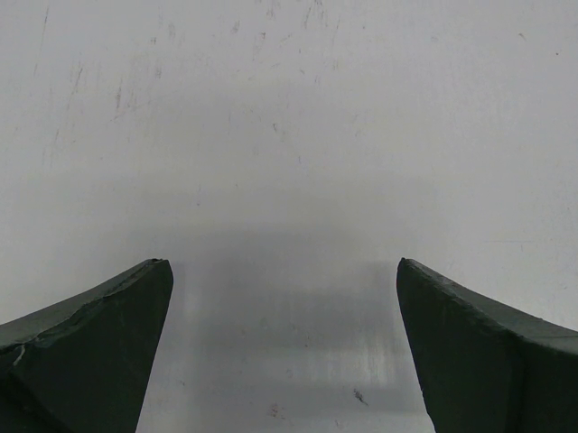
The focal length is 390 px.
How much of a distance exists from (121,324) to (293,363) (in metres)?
0.087

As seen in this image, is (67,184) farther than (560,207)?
Yes

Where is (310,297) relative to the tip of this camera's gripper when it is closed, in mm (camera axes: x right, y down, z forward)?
(13, 17, 28)

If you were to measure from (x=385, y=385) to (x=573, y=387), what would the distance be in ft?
0.374

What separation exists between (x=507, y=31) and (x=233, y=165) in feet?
0.512

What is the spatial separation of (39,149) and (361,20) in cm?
19.6

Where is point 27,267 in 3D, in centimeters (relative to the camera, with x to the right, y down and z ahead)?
(-13.7, 2.7, 20.1)

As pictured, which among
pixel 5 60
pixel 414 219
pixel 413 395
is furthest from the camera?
pixel 5 60

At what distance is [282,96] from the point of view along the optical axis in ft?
0.683

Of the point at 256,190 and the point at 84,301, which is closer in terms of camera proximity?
the point at 84,301

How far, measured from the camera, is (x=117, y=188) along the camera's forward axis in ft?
0.679

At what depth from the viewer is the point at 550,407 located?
0.063m

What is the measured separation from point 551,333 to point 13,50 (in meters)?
0.312

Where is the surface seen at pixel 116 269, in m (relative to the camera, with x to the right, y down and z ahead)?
(-0.086, 0.026, 0.194)

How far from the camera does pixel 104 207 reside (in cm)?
20.5

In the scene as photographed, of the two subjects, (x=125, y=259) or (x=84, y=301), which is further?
(x=125, y=259)

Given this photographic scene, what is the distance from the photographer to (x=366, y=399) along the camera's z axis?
0.162 m

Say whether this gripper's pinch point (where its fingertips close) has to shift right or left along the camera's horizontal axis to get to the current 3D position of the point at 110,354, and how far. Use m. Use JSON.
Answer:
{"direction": "left", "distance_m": 0.043}

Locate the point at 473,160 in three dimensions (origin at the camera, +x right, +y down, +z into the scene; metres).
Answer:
(0.086, -0.026, 0.184)

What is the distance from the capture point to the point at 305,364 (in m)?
0.169

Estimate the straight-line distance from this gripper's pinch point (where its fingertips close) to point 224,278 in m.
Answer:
0.046

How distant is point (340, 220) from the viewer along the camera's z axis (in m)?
0.185

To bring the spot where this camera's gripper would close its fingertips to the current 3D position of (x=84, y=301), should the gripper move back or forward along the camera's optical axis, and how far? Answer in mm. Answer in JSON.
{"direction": "back", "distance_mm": 51}

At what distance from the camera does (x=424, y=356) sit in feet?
0.392

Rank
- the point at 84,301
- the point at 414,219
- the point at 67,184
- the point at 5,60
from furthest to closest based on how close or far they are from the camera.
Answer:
the point at 5,60 > the point at 67,184 > the point at 414,219 > the point at 84,301

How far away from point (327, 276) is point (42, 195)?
0.528 feet

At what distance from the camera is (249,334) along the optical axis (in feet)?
0.577
